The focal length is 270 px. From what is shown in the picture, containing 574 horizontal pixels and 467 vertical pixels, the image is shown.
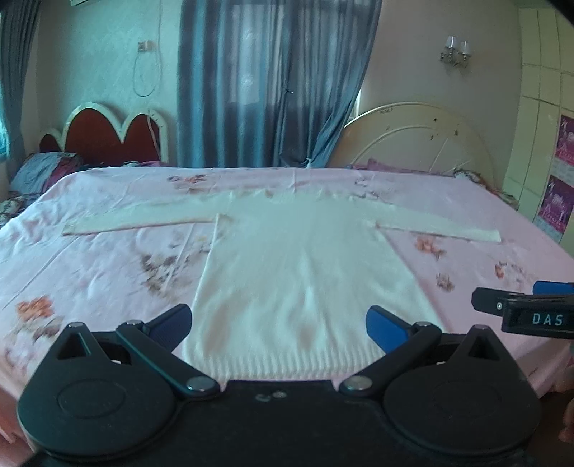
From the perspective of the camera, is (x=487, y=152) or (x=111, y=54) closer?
(x=111, y=54)

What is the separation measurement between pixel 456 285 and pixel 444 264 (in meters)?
0.066

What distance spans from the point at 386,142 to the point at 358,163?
296 millimetres

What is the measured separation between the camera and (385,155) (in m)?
1.935

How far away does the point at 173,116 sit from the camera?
1.725 m

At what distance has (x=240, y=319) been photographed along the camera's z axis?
336 millimetres

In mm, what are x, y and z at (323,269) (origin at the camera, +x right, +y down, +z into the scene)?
(72, 43, 435)

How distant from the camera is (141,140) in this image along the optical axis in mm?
1745

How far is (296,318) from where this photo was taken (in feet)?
1.121

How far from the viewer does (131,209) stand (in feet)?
1.846

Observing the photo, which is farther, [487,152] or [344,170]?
[487,152]

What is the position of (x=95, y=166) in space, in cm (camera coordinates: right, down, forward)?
(-149.9, -63.2, 172.9)

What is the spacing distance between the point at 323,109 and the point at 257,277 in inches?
67.86

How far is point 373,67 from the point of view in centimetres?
158.5

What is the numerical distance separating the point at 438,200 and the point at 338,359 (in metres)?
0.683

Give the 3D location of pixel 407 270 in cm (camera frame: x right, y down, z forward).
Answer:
(22.9, 4.8, 43.9)

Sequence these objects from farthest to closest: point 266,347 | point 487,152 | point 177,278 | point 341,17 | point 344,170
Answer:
point 487,152
point 341,17
point 344,170
point 177,278
point 266,347

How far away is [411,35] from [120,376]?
239.9 cm

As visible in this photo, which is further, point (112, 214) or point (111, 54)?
point (111, 54)

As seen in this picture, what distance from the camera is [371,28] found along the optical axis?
4.532 feet

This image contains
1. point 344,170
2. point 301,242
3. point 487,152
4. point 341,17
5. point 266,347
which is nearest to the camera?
point 266,347

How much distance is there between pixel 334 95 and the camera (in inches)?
66.35

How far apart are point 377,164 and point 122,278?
1.995 m
